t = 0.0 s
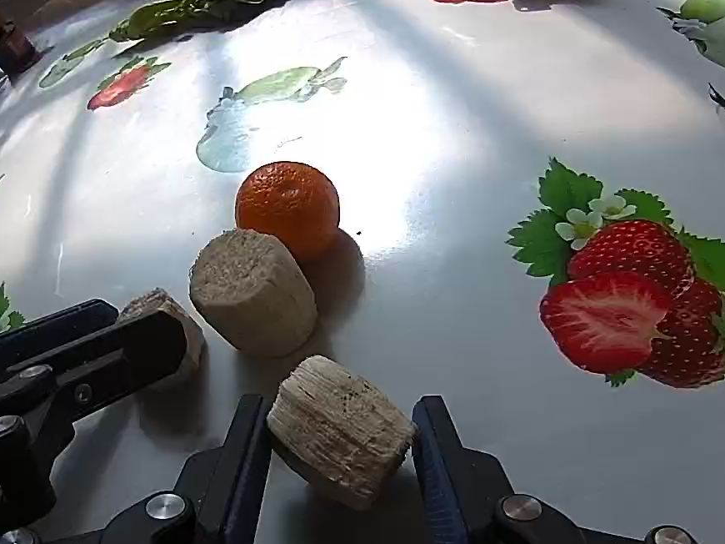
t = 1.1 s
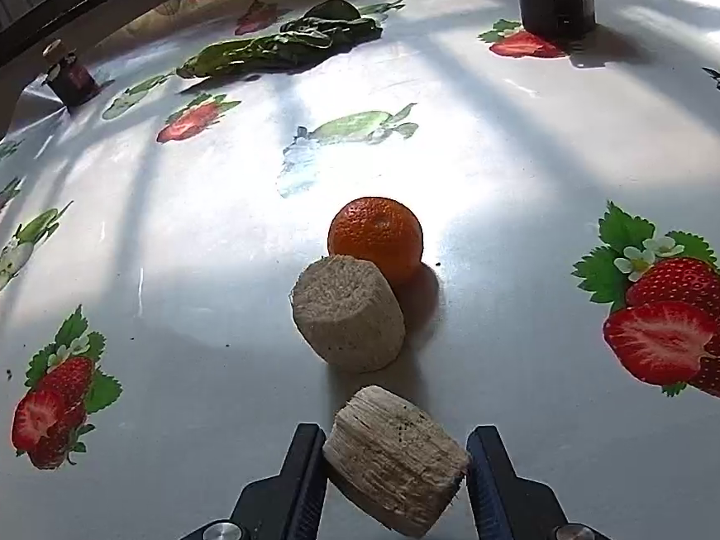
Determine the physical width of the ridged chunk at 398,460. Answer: 1.3 in
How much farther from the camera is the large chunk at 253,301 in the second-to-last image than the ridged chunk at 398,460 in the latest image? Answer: 1.3 in
